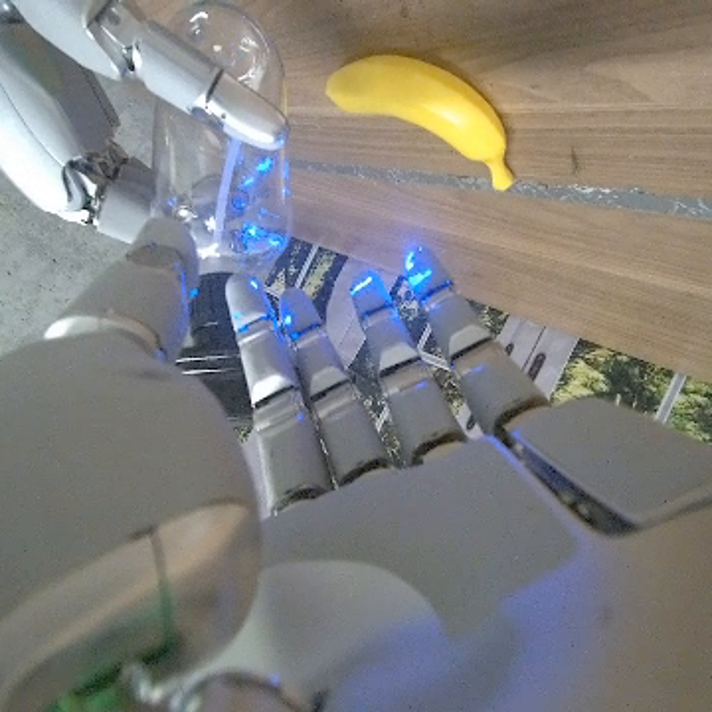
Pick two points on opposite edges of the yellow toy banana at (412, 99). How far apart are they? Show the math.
Physical span ≈ 13.1 cm
Edge pixels: (346, 65), (505, 147)
Span in the image = √((505 − 346)² + (147 − 65)²) = 179 px
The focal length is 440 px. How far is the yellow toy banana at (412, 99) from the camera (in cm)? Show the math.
Distance from the camera = focal length × physical span / span in the image = 440 × 13.1 / 179 = 32.2 cm
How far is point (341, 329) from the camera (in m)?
0.822
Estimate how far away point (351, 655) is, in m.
0.051
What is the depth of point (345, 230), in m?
0.744
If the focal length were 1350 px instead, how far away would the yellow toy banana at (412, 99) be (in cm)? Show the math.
Distance from the camera = focal length × physical span / span in the image = 1350 × 13.1 / 179 = 98.8 cm
